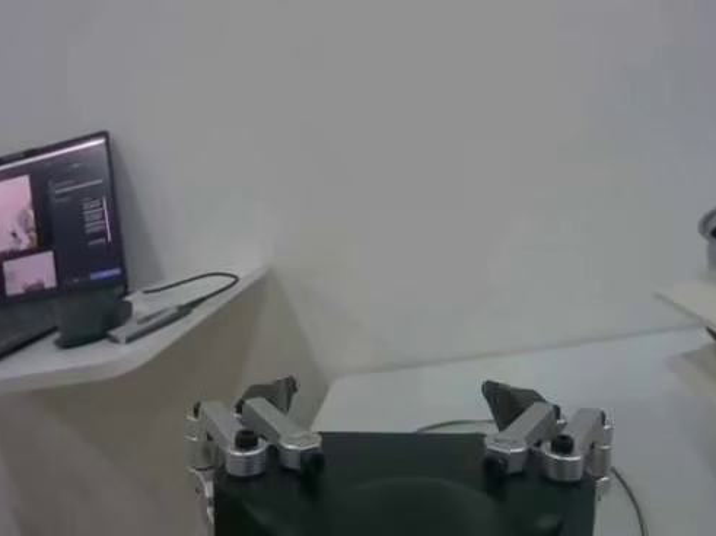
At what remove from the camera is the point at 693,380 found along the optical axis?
12.67 inches

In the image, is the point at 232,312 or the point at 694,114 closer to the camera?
the point at 694,114

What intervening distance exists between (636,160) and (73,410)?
1032 mm

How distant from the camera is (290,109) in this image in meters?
0.700

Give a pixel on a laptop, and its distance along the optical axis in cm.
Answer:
[29, 233], 78.3 cm

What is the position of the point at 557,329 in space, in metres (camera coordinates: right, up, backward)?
(0.290, -0.090, -0.685)

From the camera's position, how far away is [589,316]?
26.41 inches

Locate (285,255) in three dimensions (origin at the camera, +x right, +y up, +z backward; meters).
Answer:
(-0.113, 0.019, -0.750)

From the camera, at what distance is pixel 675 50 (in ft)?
1.906

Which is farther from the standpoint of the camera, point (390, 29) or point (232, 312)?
point (232, 312)

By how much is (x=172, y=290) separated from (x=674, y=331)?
68.3 cm

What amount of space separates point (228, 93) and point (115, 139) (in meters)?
0.206

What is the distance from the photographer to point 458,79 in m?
0.642

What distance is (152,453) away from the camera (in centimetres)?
89.6

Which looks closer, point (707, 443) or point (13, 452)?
point (707, 443)

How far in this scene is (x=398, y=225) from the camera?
2.304 ft

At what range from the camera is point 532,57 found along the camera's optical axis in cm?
61.8

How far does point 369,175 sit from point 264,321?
11.43 inches
